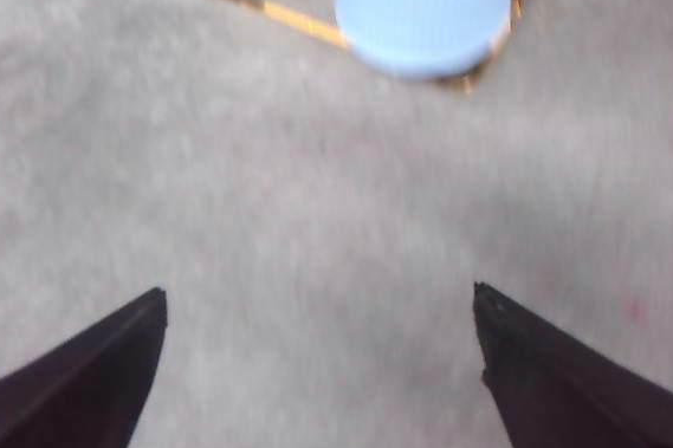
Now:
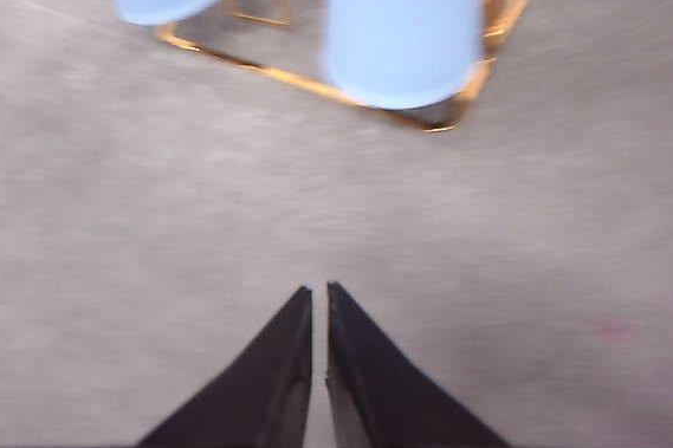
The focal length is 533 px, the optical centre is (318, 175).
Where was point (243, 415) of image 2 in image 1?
on the gripper
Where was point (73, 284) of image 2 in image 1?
[75, 242]
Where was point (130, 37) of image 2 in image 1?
out of view
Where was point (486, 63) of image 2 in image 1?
[512, 8]
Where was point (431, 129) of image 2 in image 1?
[448, 85]
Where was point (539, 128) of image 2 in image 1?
[565, 86]
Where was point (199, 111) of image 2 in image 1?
[198, 54]
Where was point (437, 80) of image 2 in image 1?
[463, 39]
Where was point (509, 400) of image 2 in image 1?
hidden
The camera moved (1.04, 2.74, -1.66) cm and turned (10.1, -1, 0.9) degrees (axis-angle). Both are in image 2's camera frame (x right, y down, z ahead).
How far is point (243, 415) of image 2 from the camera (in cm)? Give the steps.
Match in image 1: it moves with the camera, so can't triangulate
Estimated depth ≈ 7.3 cm
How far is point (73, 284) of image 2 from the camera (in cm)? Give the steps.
Match in image 1: (75, 242)
Lens distortion: small
With the camera's turn undone = (75, 242) rotated by (-10.1, 1, -0.9) degrees = (79, 344)
Shift in y = 344 - 284 = 60 px
Pixels from centre = 344 - 175 = 169 px
Depth = (focal length × move down - pixels from centre × move ahead) / shift = (533 × 2.74 - 169 × (-1.66)) / 60 = (1460.42 - (-280.54)) / 60 = 1740.96 / 60 = 29.0 cm
